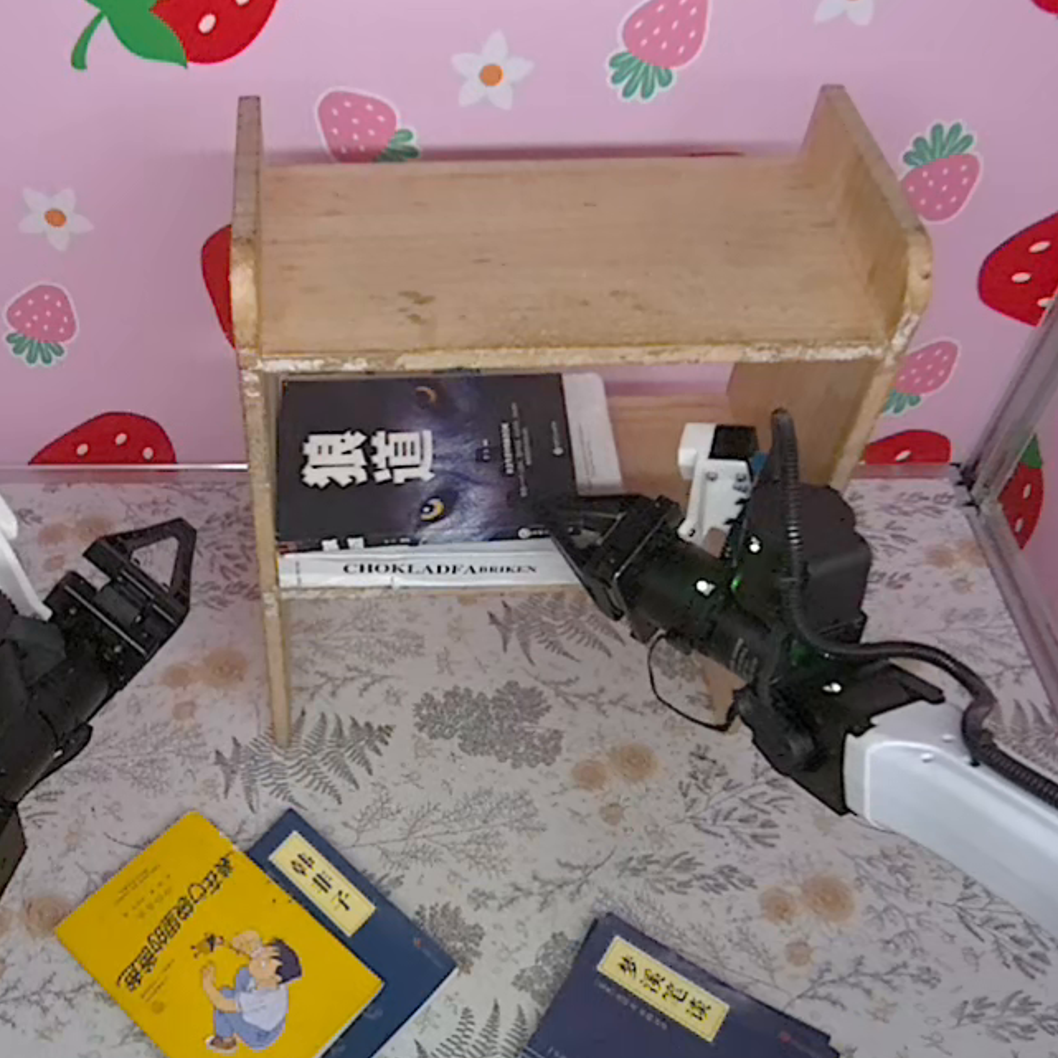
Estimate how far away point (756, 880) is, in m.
0.956
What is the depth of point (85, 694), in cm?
66.2
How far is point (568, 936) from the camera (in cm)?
92.5
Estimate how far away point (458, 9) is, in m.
0.927
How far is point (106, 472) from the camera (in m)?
1.272
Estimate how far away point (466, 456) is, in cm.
86.2
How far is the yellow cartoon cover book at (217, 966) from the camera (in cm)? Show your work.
Edges: (145, 1038), (289, 895)
Actual span: about 14.5 cm
Span in pixels = sqrt((289 - 145)^2 + (1038 - 895)^2) = 203 px
Focal length: about 1200 px
Depth = focal length * actual span / span in pixels = 1200 * 14.5 / 203 = 85.7 cm
